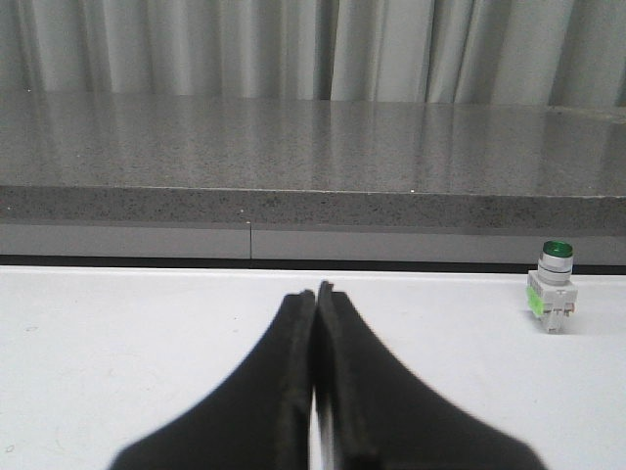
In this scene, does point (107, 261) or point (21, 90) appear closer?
point (107, 261)

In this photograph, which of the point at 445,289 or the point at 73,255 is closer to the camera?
the point at 445,289

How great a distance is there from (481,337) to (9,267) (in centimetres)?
49.8

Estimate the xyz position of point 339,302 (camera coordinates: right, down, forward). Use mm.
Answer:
(6, 21, 114)

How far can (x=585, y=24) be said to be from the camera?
1106mm

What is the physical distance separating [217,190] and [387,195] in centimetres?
17.9

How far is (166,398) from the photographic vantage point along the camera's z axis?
0.358 metres

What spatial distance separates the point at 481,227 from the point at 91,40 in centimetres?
94.4

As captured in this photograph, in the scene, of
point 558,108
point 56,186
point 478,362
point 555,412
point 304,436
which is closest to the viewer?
point 304,436

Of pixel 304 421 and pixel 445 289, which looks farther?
pixel 445 289

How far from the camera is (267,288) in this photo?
0.506 metres

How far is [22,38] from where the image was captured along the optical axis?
1.043m

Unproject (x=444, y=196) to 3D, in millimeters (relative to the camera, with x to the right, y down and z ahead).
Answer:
(138, -18, 506)

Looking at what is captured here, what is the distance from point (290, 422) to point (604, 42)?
1.297m

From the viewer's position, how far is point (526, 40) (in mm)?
1089

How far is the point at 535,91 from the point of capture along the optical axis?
1.114 meters

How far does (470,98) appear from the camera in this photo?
110.4cm

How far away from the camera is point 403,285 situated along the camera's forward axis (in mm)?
519

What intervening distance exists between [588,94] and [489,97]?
0.232 metres

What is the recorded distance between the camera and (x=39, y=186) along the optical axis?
49.7 cm

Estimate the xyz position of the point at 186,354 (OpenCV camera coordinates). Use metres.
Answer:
(-0.107, 0.119, 0.404)

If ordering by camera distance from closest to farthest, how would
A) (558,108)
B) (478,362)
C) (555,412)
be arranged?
(555,412), (478,362), (558,108)

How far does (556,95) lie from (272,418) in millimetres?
1257
